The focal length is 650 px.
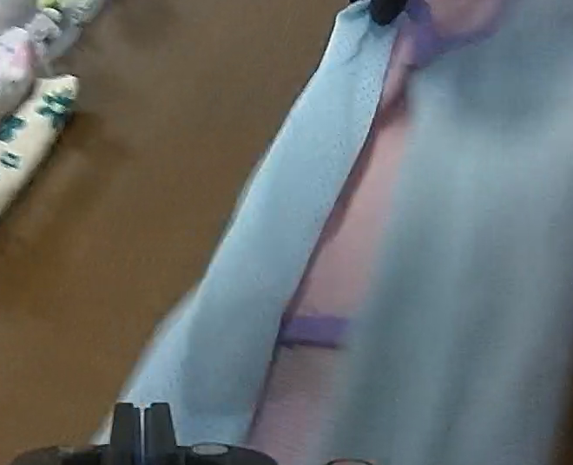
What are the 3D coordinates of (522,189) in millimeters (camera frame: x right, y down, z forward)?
(88, -16, 227)

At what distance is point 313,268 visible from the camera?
253 millimetres

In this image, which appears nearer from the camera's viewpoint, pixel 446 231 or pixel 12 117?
pixel 446 231

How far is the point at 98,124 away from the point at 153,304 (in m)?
0.234

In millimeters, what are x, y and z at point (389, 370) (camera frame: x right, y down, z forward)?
(35, 44, 205)

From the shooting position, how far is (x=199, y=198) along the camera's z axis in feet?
1.096

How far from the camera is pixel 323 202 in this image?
0.867 ft

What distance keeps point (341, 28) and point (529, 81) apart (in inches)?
3.42

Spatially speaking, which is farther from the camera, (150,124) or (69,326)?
(150,124)

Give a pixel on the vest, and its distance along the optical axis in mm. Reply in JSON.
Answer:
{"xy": [479, 247], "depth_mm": 220}

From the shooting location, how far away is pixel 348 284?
0.785 ft

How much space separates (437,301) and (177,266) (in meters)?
0.138

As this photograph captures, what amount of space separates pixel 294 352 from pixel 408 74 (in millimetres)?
152

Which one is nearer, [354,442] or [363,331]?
[354,442]

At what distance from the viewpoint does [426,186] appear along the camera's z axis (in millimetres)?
251

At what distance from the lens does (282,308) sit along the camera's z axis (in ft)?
0.797

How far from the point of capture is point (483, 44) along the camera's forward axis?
293mm

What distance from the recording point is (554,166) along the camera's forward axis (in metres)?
0.225
